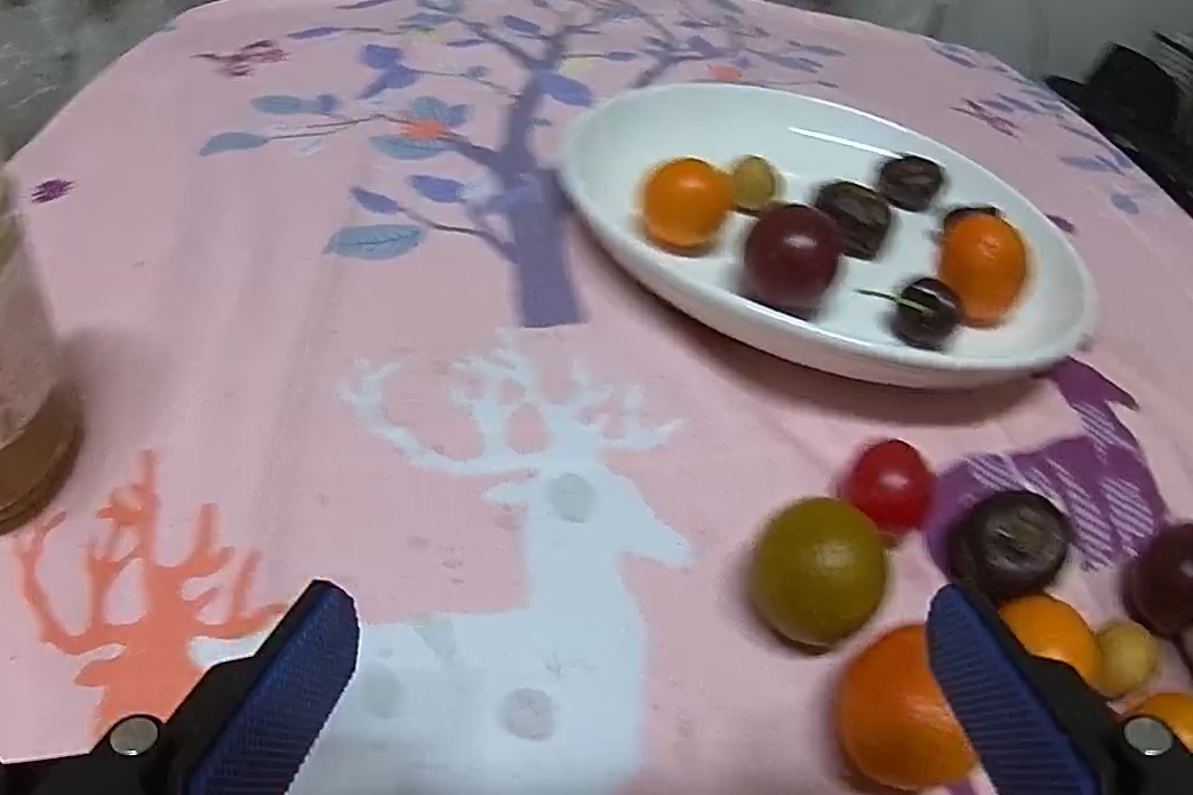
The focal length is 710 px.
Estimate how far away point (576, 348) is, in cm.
24.5
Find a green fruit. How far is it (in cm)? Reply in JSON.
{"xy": [818, 578], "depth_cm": 16.0}
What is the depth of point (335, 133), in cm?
33.8
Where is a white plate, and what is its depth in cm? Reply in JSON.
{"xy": [627, 135], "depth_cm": 33.9}
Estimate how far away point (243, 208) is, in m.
0.278
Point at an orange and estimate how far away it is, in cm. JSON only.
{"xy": [901, 738], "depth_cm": 13.5}
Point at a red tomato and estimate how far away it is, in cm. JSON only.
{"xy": [888, 486], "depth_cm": 19.4}
